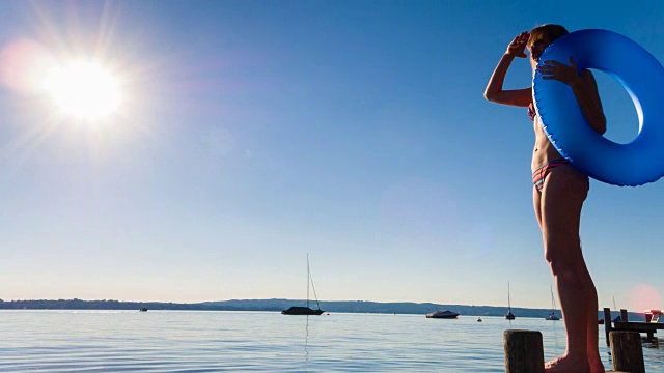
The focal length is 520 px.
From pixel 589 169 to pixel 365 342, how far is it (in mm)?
25088

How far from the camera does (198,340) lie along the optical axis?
90.1 ft

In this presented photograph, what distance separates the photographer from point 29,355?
17312 millimetres

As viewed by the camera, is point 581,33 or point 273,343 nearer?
point 581,33

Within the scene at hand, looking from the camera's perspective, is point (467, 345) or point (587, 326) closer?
point (587, 326)

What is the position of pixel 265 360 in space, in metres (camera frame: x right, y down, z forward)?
(-2.13, 5.52, 16.38)

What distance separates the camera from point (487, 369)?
15172mm

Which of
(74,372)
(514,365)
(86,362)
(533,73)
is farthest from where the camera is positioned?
(86,362)

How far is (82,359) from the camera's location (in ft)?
53.6

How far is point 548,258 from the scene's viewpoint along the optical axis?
11.4 feet

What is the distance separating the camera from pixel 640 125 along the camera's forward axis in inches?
141

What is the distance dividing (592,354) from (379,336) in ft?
107

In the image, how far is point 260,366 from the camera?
14.3 meters

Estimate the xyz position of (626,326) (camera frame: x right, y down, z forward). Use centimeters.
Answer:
(1454, 695, 2547)

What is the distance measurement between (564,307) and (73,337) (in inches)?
1260

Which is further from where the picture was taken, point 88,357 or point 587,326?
point 88,357

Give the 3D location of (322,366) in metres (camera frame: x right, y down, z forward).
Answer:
(-0.28, 5.12, 14.66)

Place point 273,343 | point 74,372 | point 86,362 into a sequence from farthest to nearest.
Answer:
point 273,343, point 86,362, point 74,372

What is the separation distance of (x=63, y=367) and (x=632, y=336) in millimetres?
14241

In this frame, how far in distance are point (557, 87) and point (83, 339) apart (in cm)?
2979

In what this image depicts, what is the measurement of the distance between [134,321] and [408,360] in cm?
5893

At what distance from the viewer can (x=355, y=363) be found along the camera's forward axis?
15.9 m

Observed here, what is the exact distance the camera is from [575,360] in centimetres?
321
